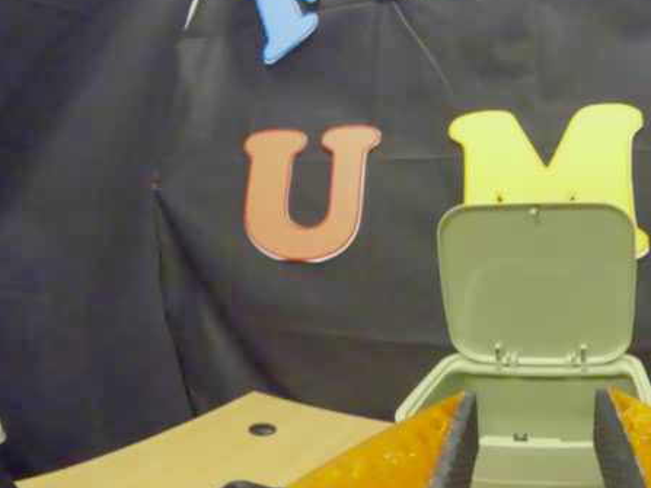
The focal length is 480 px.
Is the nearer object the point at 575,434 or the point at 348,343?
the point at 575,434

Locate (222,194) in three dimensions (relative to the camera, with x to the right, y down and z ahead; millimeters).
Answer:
(-247, -117, 1057)

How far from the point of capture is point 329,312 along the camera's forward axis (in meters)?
0.93

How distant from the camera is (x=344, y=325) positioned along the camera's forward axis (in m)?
0.92

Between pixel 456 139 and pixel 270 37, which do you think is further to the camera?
pixel 270 37

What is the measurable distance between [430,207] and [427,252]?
3.70 inches

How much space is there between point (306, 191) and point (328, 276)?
0.643ft

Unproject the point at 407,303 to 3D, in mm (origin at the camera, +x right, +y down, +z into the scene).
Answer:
(148, 125, 853)

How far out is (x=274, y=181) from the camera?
0.99 meters

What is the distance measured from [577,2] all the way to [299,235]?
0.75m

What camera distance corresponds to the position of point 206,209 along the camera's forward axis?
3.526 feet

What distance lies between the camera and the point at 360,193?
2.952ft

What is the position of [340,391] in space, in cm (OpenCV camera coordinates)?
(0.6, 34.3, 94.0)

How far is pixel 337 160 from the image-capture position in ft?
3.04

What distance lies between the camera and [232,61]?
42.73 inches

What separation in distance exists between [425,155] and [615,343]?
0.55m

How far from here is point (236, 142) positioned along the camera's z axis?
3.446 feet

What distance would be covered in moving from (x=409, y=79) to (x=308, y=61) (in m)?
0.26

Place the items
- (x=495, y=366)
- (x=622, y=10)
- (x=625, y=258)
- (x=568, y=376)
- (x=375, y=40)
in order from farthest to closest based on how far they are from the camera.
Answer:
(x=375, y=40) → (x=622, y=10) → (x=495, y=366) → (x=568, y=376) → (x=625, y=258)

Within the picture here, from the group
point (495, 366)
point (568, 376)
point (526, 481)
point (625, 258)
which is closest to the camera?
point (526, 481)

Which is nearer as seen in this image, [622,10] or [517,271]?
[517,271]

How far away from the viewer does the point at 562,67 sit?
2.254ft

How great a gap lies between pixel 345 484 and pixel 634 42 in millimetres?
852
